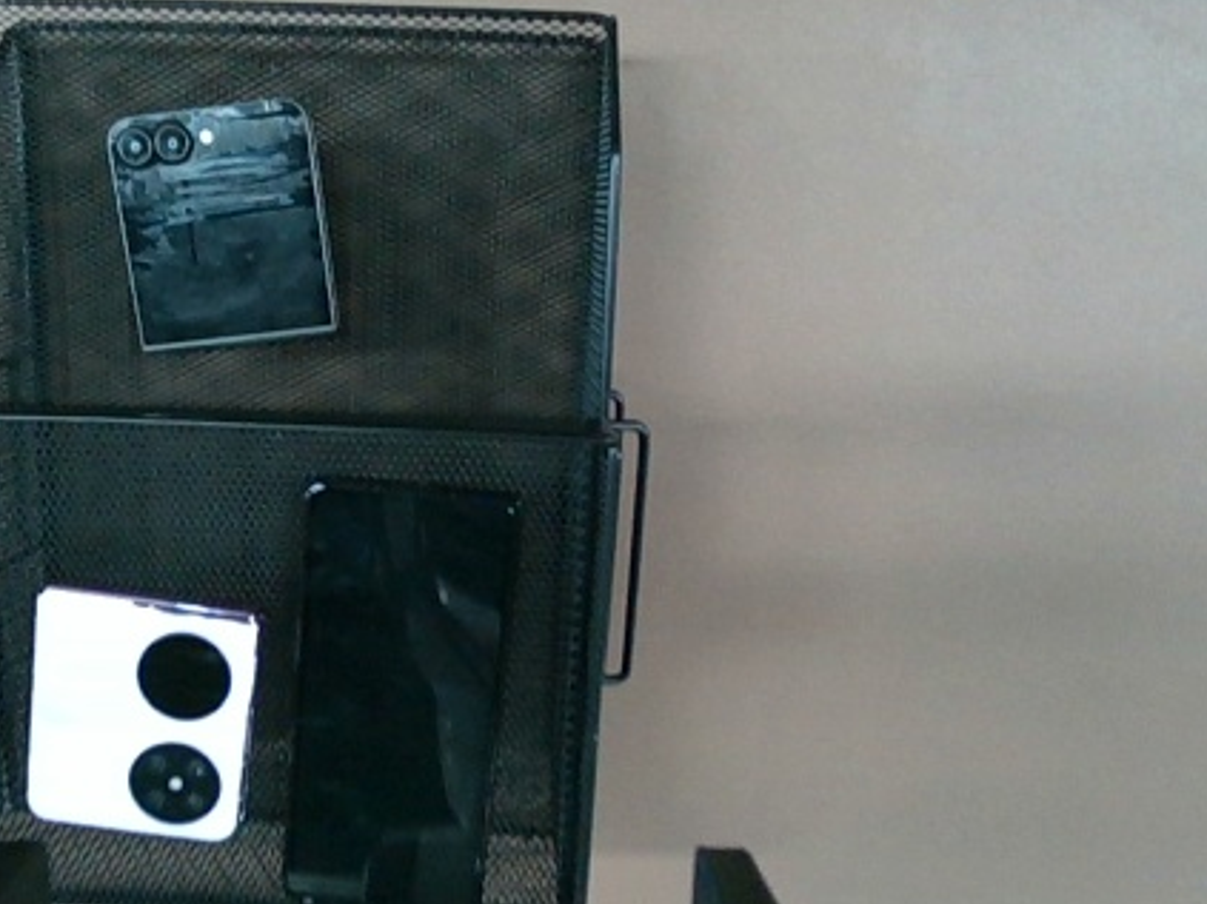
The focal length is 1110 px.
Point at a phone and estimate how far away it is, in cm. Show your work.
Position in the image: (215, 183)
Endpoints: (207, 108), (236, 340)
Size in the image = √((236 - 207)² + (340 - 108)²) = 234 px
True size ≈ 8.2 cm
Depth = focal length · true size / size in the image = 1110 · 8.2 / 234 = 38.9 cm
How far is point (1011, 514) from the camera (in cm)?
49.0
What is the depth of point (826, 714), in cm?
51.6
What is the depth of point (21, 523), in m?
0.48
